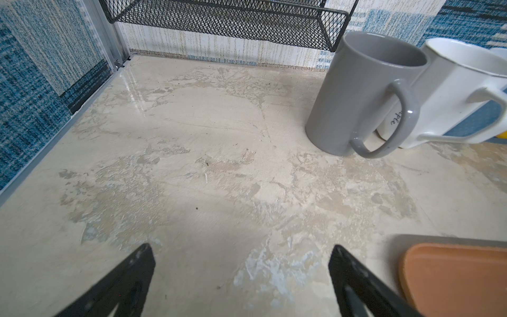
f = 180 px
fingertip-to-white mug at (453,90) lateral offset:
right by 21.7 centimetres
forward gap from fingertips along the tool axis to the white mug at (453,90):
12.4 centimetres
